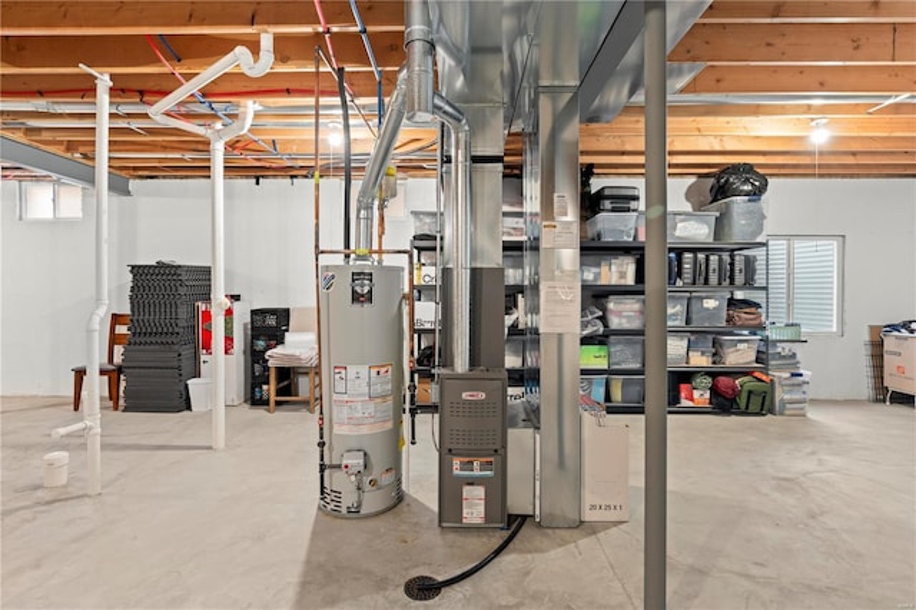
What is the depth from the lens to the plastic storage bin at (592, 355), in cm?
498.4
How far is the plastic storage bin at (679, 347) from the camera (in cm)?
505.9
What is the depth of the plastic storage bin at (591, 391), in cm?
496.5
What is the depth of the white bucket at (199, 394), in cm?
496.9
